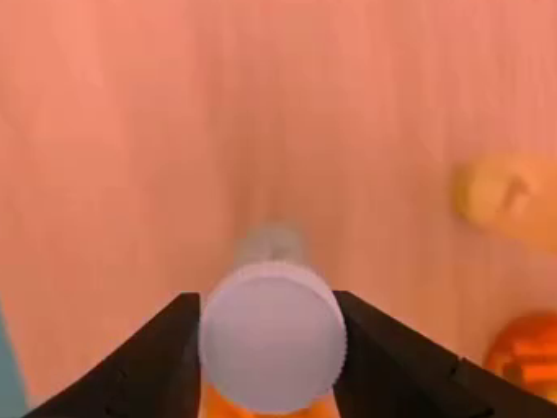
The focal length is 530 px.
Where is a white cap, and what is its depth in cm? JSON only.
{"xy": [270, 315], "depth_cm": 8.5}
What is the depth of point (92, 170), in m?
0.15
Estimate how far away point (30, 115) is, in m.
0.15
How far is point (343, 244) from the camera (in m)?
0.16
